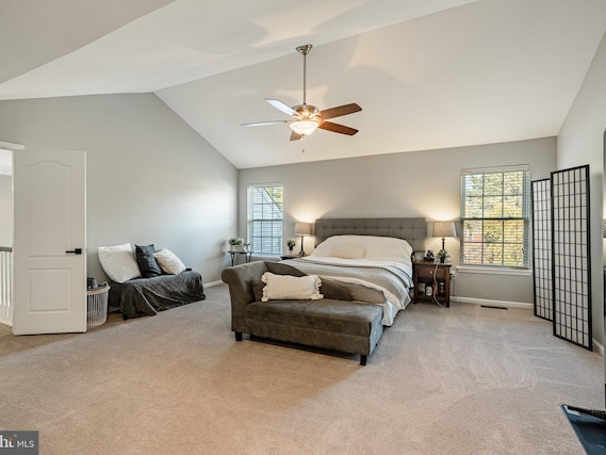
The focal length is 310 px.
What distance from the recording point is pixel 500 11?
10.0ft

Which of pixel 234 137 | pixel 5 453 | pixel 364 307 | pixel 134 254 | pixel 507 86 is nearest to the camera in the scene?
pixel 5 453

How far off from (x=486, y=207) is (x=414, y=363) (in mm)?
3397

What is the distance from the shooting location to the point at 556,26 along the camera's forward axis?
3.10 m

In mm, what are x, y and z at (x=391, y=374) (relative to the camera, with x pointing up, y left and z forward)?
(-1318, -791, 2731)

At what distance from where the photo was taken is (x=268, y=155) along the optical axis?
6.62 meters

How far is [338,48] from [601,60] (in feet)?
9.16

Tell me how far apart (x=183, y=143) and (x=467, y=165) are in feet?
17.2

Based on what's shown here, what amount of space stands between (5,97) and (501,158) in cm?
687

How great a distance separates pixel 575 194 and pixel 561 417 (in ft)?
8.16

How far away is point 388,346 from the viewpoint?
3357 mm

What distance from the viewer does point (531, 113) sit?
14.1 ft

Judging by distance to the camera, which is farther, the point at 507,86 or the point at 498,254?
the point at 498,254

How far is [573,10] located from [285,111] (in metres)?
2.94

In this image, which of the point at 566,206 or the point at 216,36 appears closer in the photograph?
the point at 216,36

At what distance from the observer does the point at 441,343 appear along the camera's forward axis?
3436 mm

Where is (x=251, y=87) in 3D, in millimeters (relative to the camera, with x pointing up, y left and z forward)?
(2162, 793, 4746)

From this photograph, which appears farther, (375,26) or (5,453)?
(375,26)

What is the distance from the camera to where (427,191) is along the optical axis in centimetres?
549

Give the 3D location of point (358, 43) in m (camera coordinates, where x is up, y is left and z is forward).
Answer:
(2.23, -0.67, 3.69)

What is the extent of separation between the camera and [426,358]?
3.05 meters

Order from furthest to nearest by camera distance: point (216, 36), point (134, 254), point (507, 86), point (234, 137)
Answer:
1. point (234, 137)
2. point (134, 254)
3. point (507, 86)
4. point (216, 36)

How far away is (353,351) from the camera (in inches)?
115
